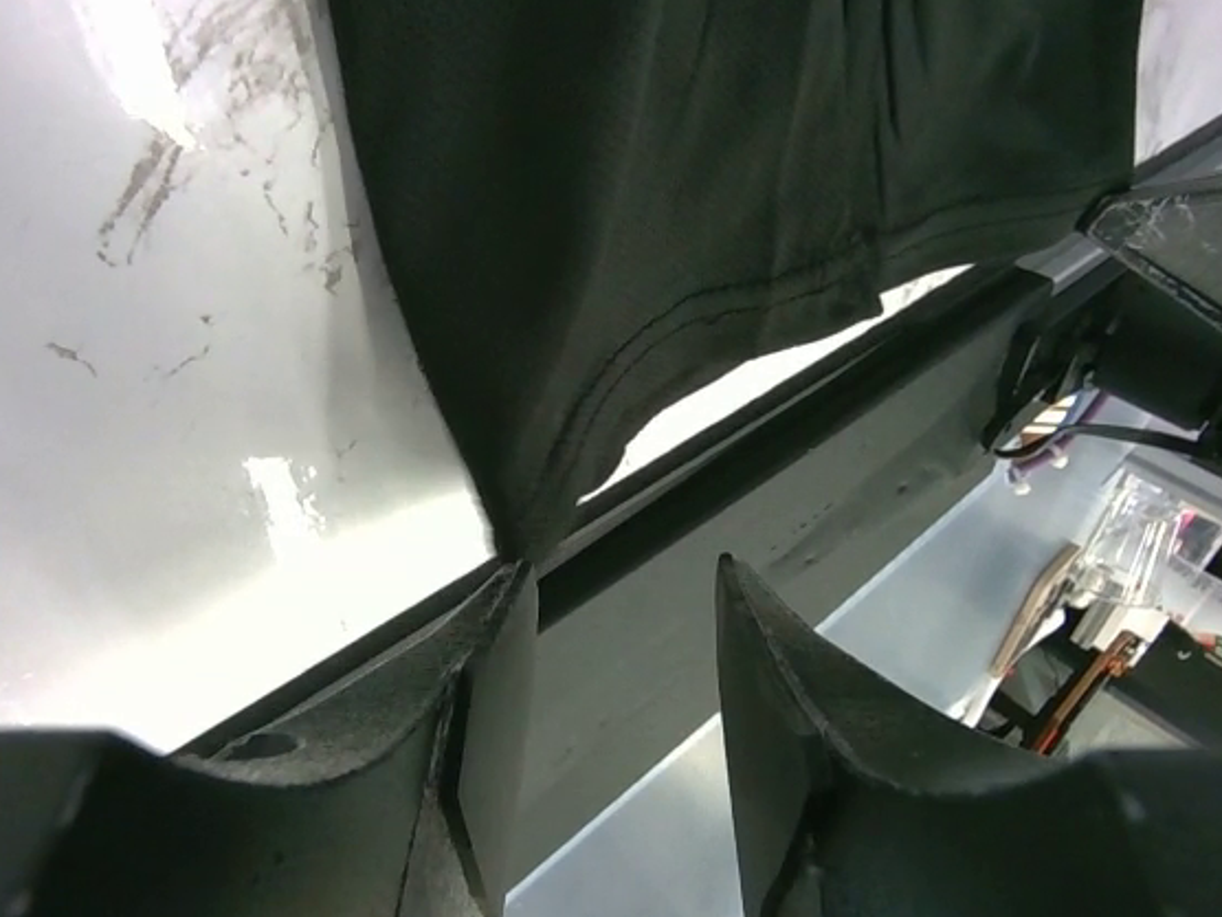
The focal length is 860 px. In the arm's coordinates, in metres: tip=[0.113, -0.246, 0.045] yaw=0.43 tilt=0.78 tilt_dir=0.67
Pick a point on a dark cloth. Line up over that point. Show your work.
Dark cloth: pixel (653, 159)
Where the gripper would land: (511, 493)
Offset right in the image ~ 0.036 m
Offset up in the image ~ 0.056 m
Image right, in the arm's axes = (cos(yaw), sin(yaw)) = (cos(0.43), sin(0.43)) = (0.909, 0.417)
Image up, in the arm's axes = (-sin(yaw), cos(yaw)) = (-0.417, 0.909)
Move = offset right * image right + offset up * image up = 0.036 * (0.909, 0.417) + 0.056 * (-0.417, 0.909) = (0.009, 0.066) m
Target = tip + move = (0.113, -0.246) + (0.009, 0.066) = (0.122, -0.180) m
Length of the move = sqrt(0.009**2 + 0.066**2) = 0.067 m
Lined up before moving (within 0.02 m)? 0.067 >= 0.02, so no
